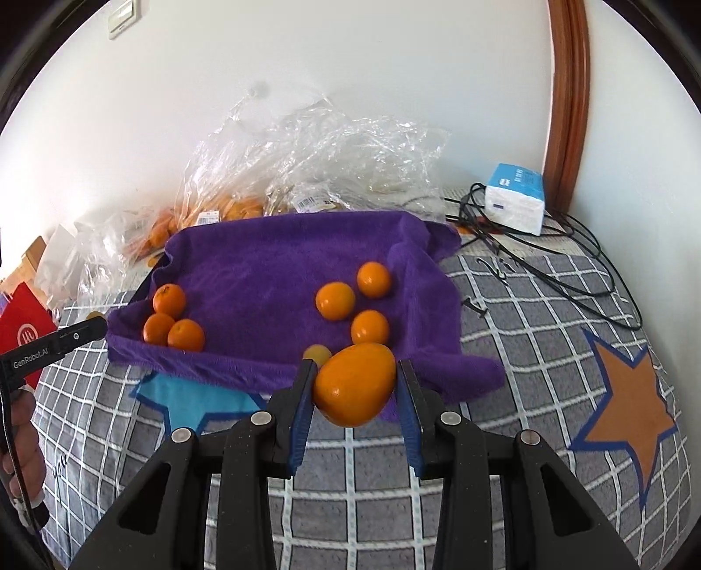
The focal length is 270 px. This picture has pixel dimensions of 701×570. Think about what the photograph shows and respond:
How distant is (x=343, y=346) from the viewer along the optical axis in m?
0.221

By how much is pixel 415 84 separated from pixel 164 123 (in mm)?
447

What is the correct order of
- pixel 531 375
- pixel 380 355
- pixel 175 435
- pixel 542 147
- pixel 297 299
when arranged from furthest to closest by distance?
pixel 542 147, pixel 297 299, pixel 531 375, pixel 380 355, pixel 175 435

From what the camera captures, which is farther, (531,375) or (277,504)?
(531,375)

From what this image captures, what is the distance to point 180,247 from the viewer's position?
1.052 ft

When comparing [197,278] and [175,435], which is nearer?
[175,435]

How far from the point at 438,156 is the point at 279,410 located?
1.273 feet

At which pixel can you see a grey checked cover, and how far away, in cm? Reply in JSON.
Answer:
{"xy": [525, 350], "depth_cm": 19.7}

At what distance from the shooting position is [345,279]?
0.276m

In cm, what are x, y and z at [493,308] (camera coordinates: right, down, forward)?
(12.9, 0.9, 23.1)

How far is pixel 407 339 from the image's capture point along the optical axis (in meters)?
0.194

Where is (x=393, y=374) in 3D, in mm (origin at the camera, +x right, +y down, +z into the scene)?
(16, 32, 110)

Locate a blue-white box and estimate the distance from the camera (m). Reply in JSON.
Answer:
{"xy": [517, 202], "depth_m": 0.300}

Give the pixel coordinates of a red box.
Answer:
[24,329]

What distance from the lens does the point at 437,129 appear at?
31.9cm

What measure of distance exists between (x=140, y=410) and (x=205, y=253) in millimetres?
228

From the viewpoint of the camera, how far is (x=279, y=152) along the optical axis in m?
0.367

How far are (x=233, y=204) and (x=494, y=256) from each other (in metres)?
0.375

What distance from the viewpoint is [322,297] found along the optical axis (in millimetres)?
229

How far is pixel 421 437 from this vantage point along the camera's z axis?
7.1cm

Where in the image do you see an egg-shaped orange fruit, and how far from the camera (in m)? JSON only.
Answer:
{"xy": [354, 384], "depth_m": 0.099}
